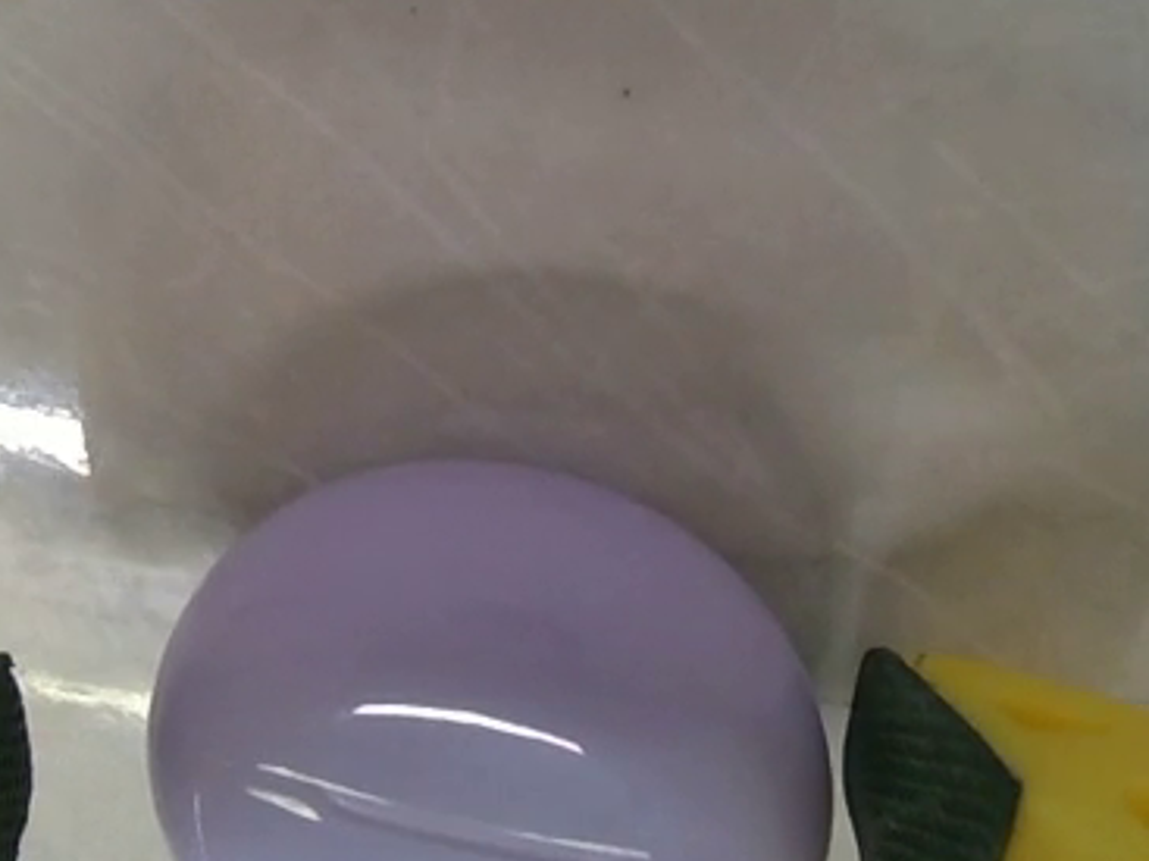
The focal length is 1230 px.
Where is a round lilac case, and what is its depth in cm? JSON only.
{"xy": [486, 740], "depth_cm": 7.8}
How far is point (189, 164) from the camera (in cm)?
8.7
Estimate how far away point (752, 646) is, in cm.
7.9
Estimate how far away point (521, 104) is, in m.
0.081
